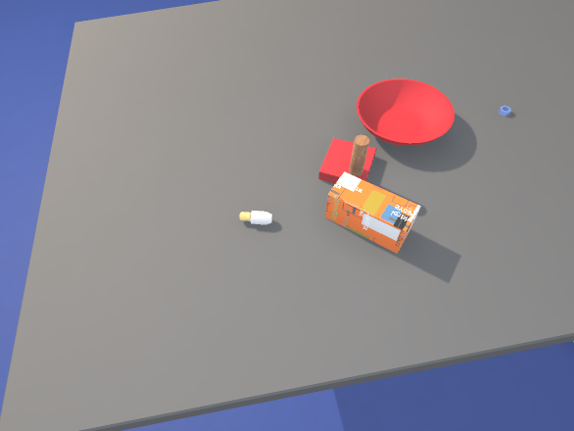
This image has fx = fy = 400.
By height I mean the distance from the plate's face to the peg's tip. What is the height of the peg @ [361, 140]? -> Around 2.1 inches
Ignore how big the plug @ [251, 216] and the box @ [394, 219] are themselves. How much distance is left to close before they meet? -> Around 2.4 inches
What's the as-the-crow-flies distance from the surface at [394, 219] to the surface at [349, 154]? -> Around 5.0 inches
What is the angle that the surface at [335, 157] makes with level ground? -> Around 0 degrees
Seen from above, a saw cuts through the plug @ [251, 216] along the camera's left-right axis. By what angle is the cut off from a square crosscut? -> Around 83 degrees
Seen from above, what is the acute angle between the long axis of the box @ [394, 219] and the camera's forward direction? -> Around 57 degrees
